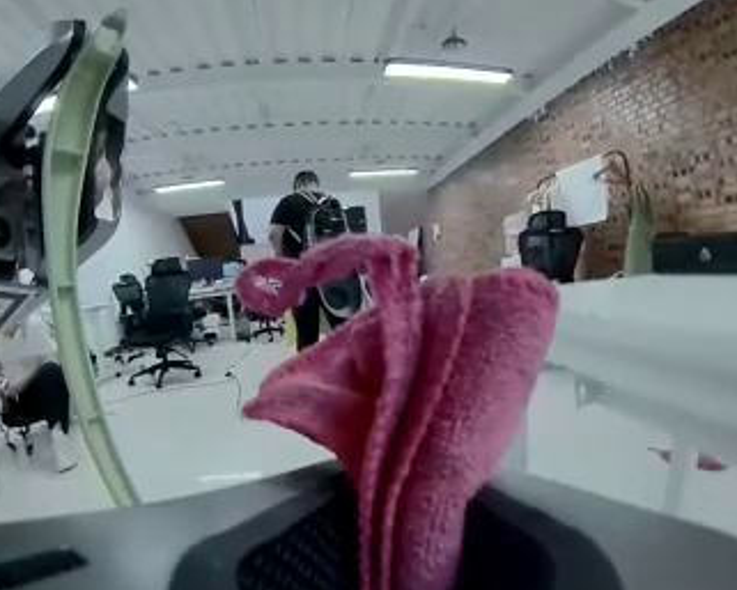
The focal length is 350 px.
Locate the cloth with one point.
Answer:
(425, 414)

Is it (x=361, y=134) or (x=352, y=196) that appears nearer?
(x=361, y=134)

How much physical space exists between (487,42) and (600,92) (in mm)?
1138

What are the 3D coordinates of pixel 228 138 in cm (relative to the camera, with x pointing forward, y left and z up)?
(452.2, 201.4, 219.6)

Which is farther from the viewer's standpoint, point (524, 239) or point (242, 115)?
point (242, 115)

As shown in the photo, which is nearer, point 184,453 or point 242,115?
point 184,453

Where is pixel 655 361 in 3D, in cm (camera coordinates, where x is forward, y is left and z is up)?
(21.8, -22.3, -5.4)

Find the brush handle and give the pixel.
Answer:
(65,297)

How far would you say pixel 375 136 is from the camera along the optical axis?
4969mm

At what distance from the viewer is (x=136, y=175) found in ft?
17.00

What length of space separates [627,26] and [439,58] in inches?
69.37

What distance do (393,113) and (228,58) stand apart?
2242 millimetres

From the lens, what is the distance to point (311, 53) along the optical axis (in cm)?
286.5

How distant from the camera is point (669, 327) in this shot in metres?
0.19

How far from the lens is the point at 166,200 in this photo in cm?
583.4

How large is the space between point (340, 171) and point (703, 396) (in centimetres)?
613.9

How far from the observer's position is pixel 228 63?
2.84 metres

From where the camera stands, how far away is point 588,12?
6.711ft

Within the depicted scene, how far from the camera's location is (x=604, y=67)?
2.21 metres
